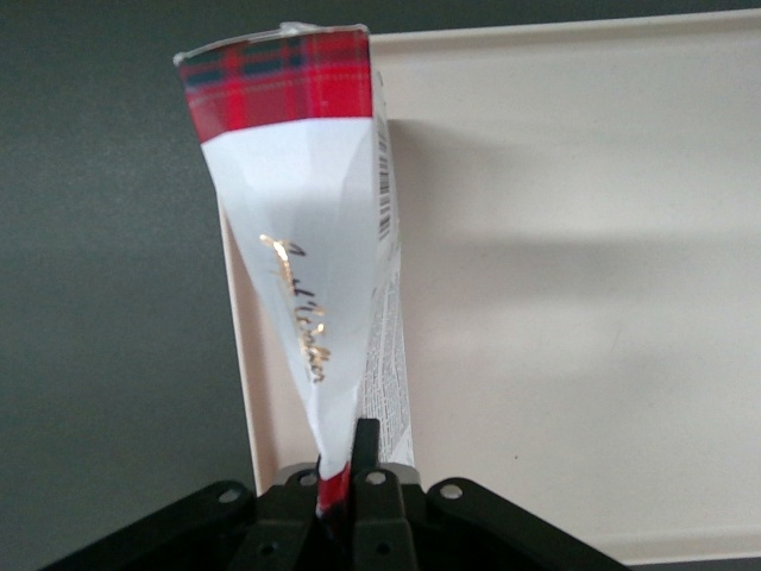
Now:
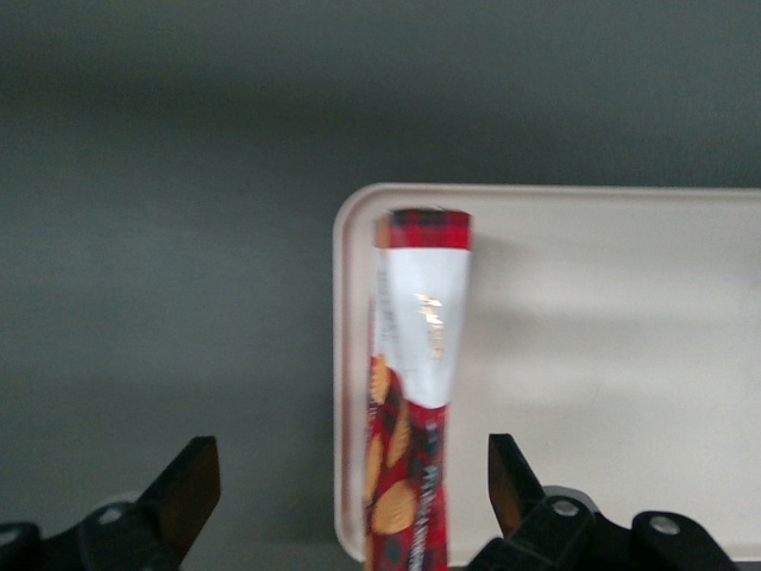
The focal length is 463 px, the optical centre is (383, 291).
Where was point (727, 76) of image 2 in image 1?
out of view
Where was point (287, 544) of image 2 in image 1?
hidden
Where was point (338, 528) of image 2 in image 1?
hidden
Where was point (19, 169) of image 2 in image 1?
out of view
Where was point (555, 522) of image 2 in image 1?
on the gripper
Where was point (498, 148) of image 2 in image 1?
out of view
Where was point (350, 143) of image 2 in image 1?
out of view
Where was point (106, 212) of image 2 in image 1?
out of view
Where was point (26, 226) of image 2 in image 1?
out of view
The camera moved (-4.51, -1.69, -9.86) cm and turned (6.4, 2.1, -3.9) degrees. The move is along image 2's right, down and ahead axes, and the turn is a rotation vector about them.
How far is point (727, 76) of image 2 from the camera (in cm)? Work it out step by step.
Match in image 1: out of view, so can't triangulate
Depth by eye ≈ 31.4 cm
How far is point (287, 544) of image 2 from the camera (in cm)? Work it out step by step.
Match in image 1: hidden, so can't triangulate
Depth by eye ≈ 32.8 cm
